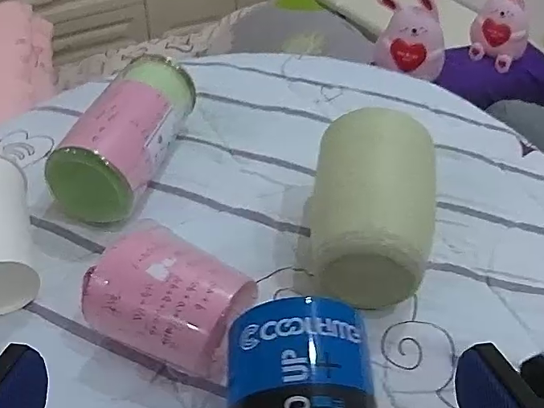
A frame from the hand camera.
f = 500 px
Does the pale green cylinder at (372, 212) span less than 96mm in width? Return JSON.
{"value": true}
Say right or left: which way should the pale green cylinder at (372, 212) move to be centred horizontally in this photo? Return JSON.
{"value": "left"}
